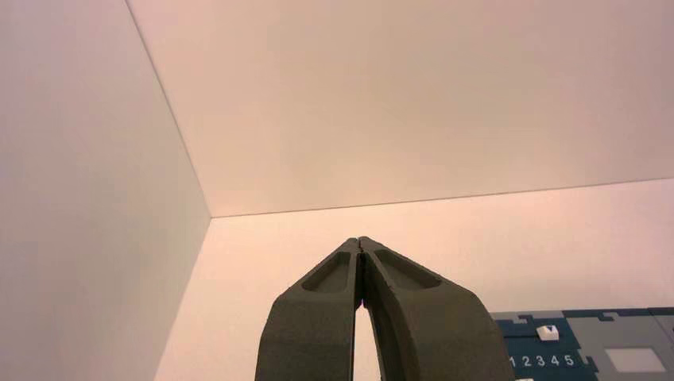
The distance between the lens and the white slider at 547,332 is 37.9 centimeters.
The distance from the camera to the spot at 180,76 is 52.7 centimeters.
Looking through the camera, the spot at 571,238 is about 56.2 centimeters away.
Relative to the camera, the spot at 315,189 sits at a depth of 65.2 centimeters.
The straight-line distance between the spot at 180,76 and the white slider at 547,332 is 59.9 centimeters.
Measured from the camera, the spot at 36,172 is 32.2 centimeters away.
Comparing the spot at 38,303 with the spot at 187,75, the object at greater depth is the spot at 187,75.
